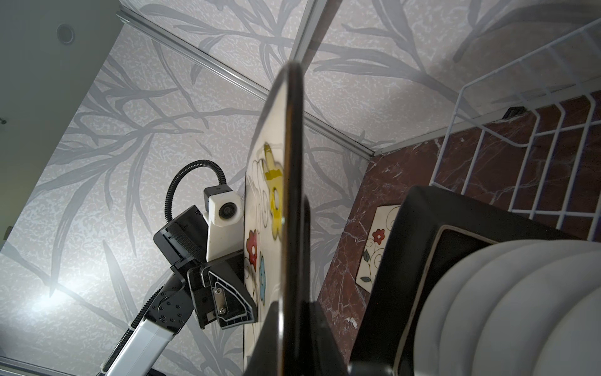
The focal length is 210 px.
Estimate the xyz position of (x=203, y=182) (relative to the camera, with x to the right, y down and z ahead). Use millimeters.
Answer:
(-304, -21, 725)

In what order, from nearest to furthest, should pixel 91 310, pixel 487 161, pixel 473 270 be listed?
pixel 473 270 < pixel 487 161 < pixel 91 310

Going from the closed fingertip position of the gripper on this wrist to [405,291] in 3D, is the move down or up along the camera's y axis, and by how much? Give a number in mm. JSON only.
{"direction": "down", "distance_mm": 36}

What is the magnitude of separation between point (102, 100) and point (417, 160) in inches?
37.57

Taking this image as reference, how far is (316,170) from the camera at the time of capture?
81.2 centimetres

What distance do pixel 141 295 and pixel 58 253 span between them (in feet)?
0.867

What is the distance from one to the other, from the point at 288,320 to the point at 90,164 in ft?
2.867

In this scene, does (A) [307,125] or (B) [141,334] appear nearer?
(B) [141,334]

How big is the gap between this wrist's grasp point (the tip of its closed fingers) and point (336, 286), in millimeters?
629

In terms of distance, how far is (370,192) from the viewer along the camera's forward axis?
2.296 ft

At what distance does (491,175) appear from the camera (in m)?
0.362

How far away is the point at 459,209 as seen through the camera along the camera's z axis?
0.650 ft

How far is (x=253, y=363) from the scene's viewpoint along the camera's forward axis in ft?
0.200

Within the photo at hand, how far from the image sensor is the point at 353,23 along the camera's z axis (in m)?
0.395

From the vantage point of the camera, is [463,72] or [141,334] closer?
[141,334]

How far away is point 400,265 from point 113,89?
2.963 ft

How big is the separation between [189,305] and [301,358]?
0.308 metres

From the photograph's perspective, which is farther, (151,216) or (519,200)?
(151,216)

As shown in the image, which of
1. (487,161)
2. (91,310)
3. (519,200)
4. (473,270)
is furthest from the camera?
(91,310)

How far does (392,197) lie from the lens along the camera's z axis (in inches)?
22.95

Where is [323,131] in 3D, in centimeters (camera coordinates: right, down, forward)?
(11.7, -20.5, 79.9)

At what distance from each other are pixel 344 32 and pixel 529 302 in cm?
46.2

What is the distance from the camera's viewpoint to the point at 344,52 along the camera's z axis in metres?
0.465

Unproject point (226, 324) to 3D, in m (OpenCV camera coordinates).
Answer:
(-0.069, 0.131, 0.220)

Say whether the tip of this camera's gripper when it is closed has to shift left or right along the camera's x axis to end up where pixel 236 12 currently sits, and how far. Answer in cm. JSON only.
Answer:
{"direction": "left", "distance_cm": 13.0}

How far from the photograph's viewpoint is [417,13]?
335 mm

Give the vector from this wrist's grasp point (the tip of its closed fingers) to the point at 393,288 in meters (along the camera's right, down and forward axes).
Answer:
(0.096, 0.036, 0.103)
